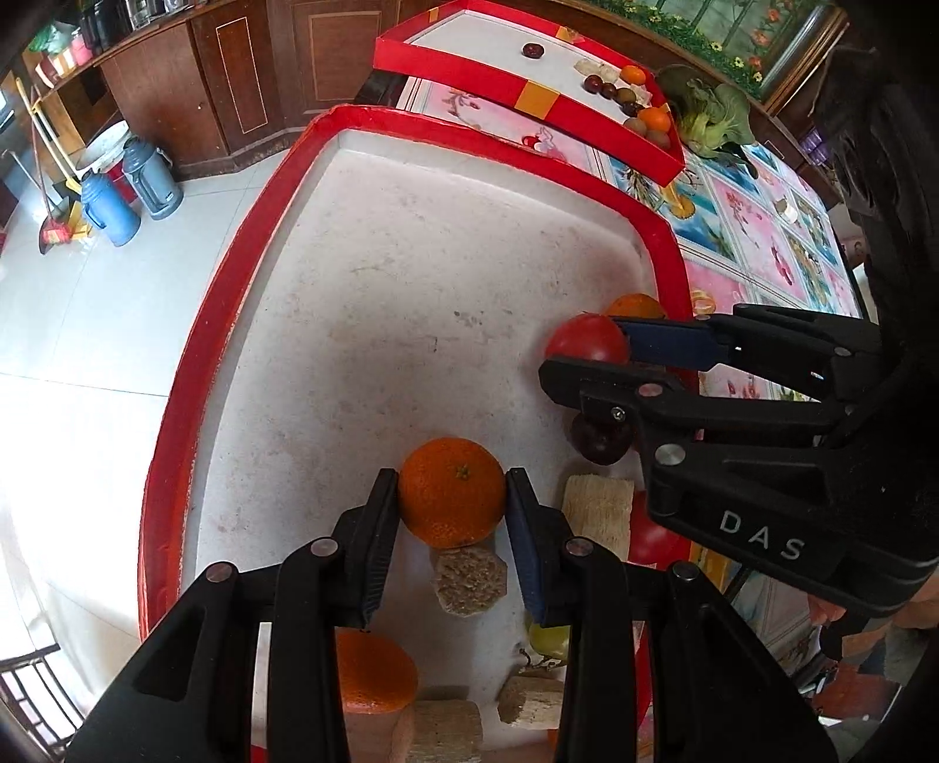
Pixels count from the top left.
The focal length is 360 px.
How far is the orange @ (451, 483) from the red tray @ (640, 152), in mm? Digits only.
274

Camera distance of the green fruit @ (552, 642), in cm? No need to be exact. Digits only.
10

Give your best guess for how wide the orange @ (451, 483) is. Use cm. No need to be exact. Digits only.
3

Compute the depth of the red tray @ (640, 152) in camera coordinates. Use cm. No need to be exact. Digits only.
21

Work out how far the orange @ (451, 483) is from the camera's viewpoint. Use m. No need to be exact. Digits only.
0.10

